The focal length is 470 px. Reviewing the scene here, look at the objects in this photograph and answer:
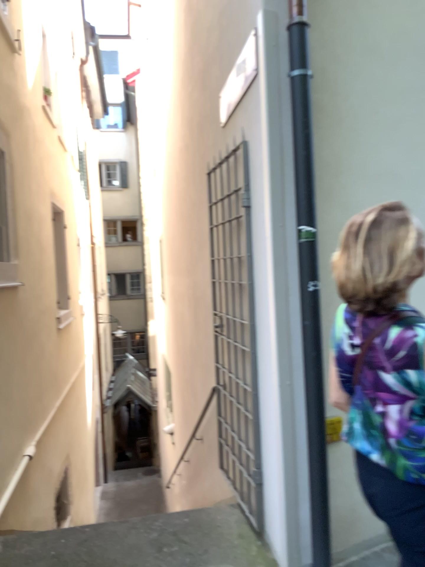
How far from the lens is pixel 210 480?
14.3 ft

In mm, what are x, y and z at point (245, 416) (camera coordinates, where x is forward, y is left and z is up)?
(2713, -188, -781)

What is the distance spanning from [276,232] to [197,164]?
2.20 metres

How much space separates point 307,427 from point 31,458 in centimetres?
313

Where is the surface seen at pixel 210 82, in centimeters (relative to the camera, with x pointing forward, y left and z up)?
(335, 2, 143)

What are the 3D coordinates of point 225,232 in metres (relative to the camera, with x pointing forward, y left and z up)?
(2.99, -0.08, 0.31)

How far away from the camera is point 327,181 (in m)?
2.24

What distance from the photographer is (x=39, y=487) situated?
14.7 ft

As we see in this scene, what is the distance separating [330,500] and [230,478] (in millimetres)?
974

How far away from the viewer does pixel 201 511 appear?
9.14ft

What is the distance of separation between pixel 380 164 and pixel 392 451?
1676 millimetres

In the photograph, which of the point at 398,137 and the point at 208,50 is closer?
the point at 398,137

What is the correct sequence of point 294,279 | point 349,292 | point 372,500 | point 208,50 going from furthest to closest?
point 208,50
point 294,279
point 372,500
point 349,292

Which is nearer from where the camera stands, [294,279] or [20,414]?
[294,279]

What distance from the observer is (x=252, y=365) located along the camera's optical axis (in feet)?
8.28

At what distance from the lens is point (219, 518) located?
8.91ft

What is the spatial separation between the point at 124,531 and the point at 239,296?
1.47 m

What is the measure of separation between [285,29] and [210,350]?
111 inches

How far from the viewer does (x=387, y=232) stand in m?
1.11

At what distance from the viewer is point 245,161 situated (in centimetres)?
251

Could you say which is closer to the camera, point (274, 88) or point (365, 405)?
point (365, 405)

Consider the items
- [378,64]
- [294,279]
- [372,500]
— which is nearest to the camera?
[372,500]

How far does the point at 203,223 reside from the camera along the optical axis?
13.2 feet
